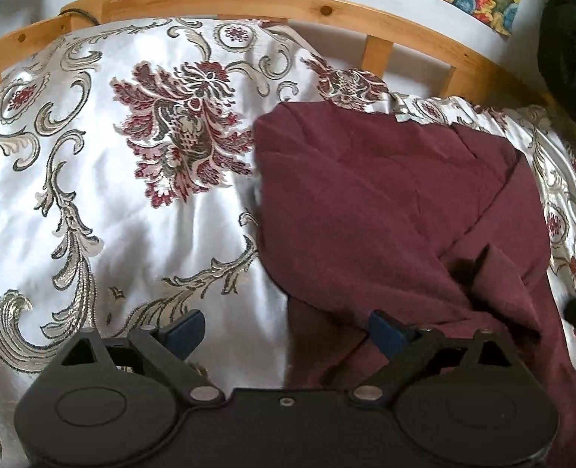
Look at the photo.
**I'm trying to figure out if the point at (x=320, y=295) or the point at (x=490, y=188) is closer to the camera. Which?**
The point at (x=320, y=295)

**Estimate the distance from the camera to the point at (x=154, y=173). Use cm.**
Approx. 20.3 cm

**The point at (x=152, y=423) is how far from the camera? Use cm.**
Approx. 4.5 cm

